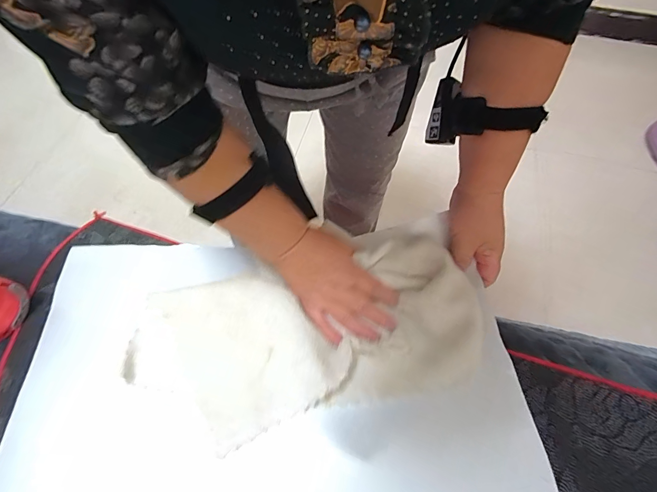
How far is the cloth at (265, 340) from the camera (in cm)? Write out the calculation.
Endpoints: (127, 383), (473, 285)
Physical span ≈ 36.8 cm
Span in pixels = √((473 - 127)² + (383 - 285)²) = 360 px
Focal length ≈ 350 px
Distance = focal length × physical span / span in pixels = 350 × 36.8 / 360 = 35.8 cm
